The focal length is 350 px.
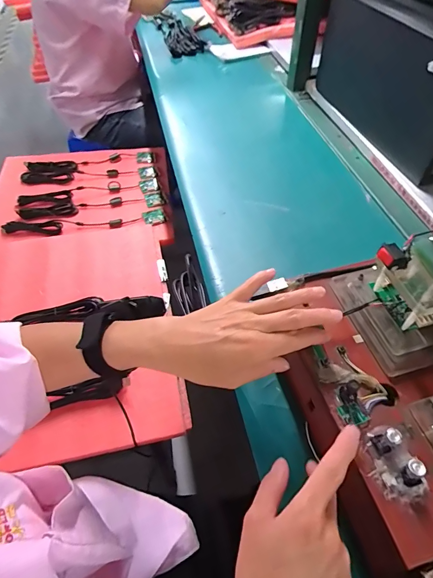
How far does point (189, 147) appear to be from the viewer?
1.001m

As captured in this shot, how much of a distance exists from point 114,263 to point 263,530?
583mm

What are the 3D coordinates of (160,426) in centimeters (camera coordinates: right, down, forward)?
(-8.3, 20.3, 51.7)

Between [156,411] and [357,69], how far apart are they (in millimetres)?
733

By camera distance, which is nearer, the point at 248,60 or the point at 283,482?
the point at 283,482

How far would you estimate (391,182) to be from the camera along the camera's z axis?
0.590m

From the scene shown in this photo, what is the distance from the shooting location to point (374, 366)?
31.6 centimetres

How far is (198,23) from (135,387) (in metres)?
1.220

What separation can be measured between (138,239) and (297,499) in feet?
1.923

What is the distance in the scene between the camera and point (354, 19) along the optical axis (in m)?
0.661

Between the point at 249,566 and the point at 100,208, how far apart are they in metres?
0.900

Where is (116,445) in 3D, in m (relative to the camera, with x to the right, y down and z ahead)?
(-0.145, 0.227, 0.505)

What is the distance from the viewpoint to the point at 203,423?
0.699 m

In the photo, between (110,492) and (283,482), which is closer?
(283,482)

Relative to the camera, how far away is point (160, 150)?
1.163 m

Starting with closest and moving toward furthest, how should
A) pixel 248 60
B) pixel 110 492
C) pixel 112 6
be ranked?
pixel 110 492 < pixel 112 6 < pixel 248 60

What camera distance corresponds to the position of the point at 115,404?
529 mm

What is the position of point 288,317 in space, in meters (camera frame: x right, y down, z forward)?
(0.058, 0.023, 0.281)

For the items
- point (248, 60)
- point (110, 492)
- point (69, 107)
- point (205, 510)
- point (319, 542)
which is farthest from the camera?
point (69, 107)

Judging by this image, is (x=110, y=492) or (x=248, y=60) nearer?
(x=110, y=492)

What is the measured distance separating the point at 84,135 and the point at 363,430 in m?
1.312

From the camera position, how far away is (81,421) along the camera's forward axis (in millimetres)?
514
